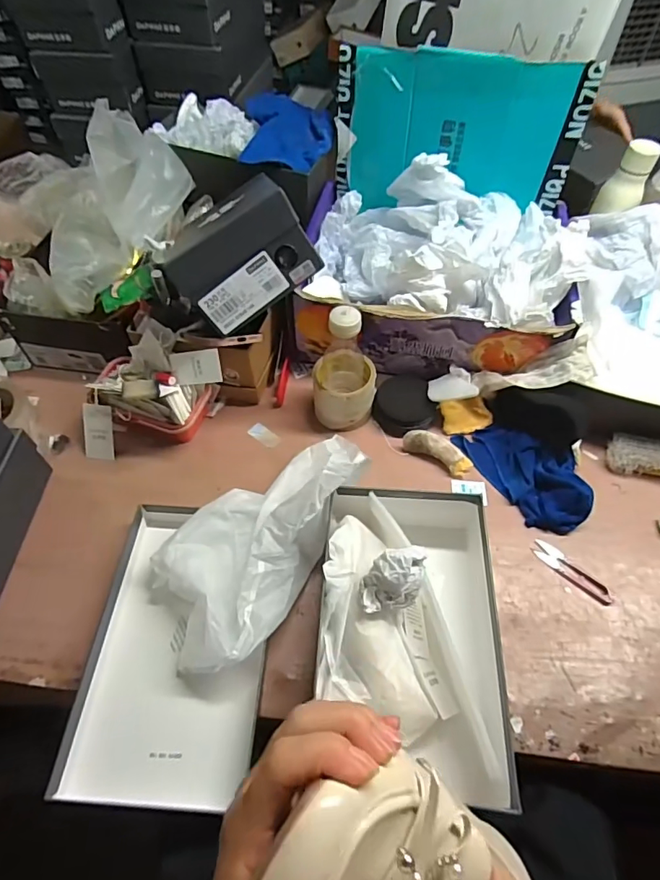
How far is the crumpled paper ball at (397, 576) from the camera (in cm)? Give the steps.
Endpoints: (393, 548), (392, 611)
Physical size: about 6.4 cm
Size in pixels = sqrt((393 - 392)^2 + (611 - 548)^2) = 63 px
Focal length: about 490 px
Distance from the camera = focal length * physical size / size in pixels = 490 * 6.4 / 63 = 49.8 cm
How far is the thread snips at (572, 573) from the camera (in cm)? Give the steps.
Endpoints: (534, 542), (612, 603)
Physical size: about 12.2 cm
Size in pixels = sqrt((612 - 534)^2 + (603 - 542)^2) = 99 px
Distance from the camera = focal length * physical size / size in pixels = 490 * 12.2 / 99 = 60.4 cm
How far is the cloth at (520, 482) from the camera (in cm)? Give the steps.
Endpoints: (489, 426), (578, 527)
Physical size: about 18.3 cm
Size in pixels = sqrt((578 - 489)^2 + (527 - 426)^2) = 135 px
Distance from the camera = focal length * physical size / size in pixels = 490 * 18.3 / 135 = 66.4 cm
